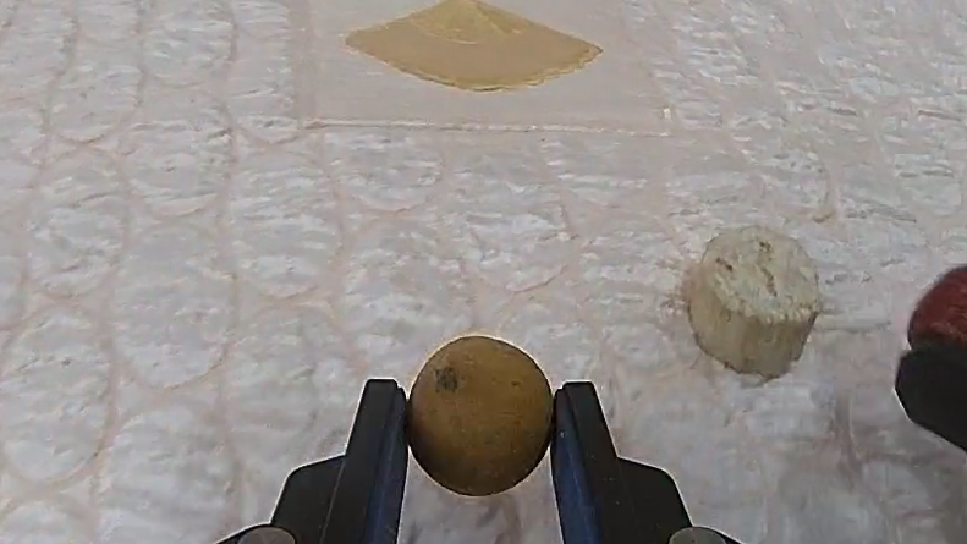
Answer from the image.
Q1. Let's figure out how wide the brown fruit at pixel column 481, row 399 is. (Unit: cm)
A1. 2.2 cm

